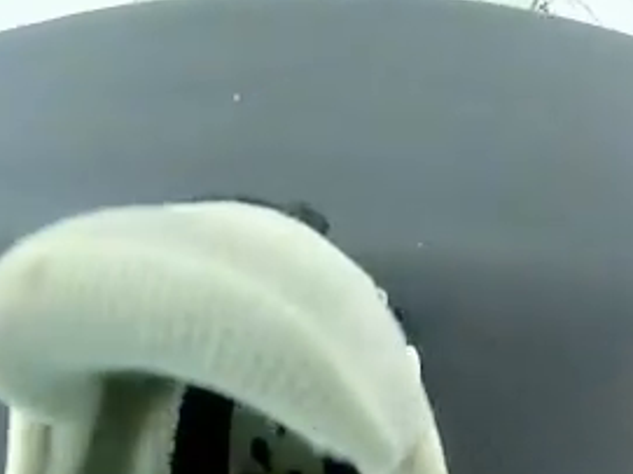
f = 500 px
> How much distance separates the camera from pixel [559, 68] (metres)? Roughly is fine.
0.19 meters
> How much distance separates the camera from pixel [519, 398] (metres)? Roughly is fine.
0.15 meters
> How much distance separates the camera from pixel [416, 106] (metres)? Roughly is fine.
0.18 meters
